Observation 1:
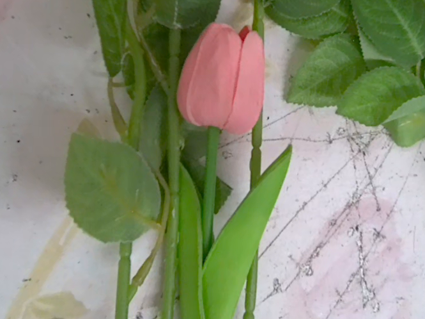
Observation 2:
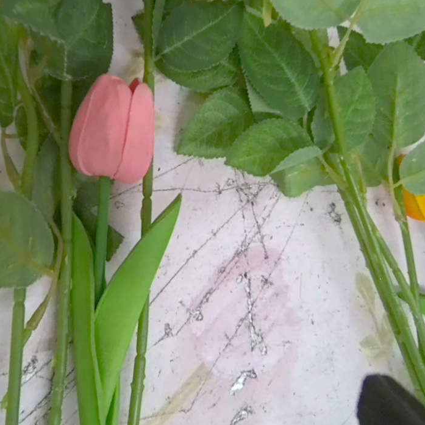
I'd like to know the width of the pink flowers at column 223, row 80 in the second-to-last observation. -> I'd estimate 3.5 cm.
